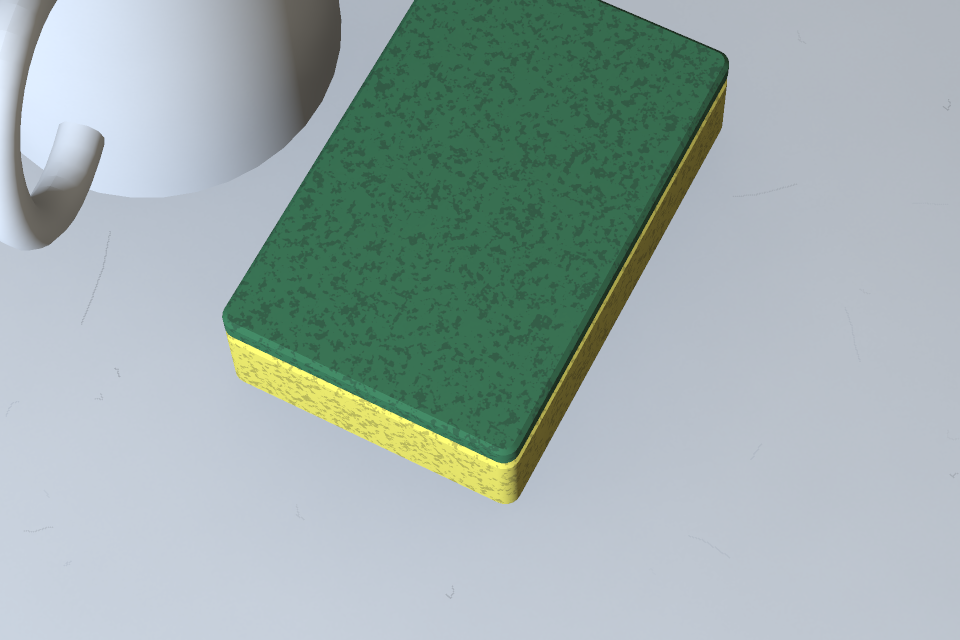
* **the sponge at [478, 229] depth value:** 54.8 cm
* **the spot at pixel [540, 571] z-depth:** 54.7 cm
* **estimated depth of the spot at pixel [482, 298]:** 54.2 cm
